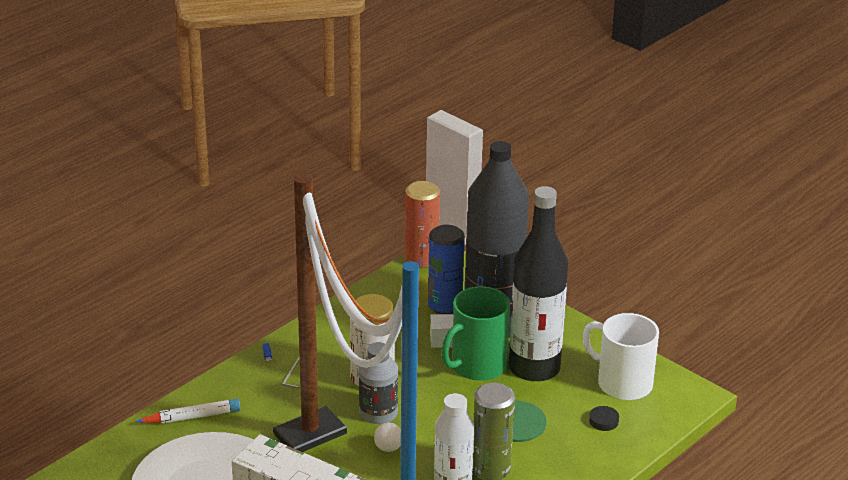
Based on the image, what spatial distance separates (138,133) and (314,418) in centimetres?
226.4

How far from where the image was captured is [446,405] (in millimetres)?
2304

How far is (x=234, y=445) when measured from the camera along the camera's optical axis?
2.42m

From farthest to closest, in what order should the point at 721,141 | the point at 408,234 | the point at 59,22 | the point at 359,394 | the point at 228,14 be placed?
the point at 59,22, the point at 721,141, the point at 228,14, the point at 408,234, the point at 359,394

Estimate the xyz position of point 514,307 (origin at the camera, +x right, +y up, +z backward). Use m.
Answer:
(0.128, -0.096, -2.512)

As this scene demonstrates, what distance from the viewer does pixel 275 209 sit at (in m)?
4.27

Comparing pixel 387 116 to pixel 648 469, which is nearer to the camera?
pixel 648 469

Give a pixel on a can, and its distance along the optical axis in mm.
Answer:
(493, 431), 2326 mm

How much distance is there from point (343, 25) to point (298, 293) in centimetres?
283.5

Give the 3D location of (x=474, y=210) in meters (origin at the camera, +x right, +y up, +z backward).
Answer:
(0.072, 0.042, -2.526)

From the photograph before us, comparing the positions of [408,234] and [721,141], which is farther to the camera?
[721,141]

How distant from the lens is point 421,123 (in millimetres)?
4614

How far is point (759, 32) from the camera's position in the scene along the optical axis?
16.612ft

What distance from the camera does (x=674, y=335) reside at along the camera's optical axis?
12.725 feet

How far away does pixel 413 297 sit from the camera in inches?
81.19

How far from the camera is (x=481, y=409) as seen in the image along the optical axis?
7.590 feet

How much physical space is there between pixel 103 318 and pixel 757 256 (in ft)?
4.95

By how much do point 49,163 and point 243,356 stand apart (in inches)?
77.99
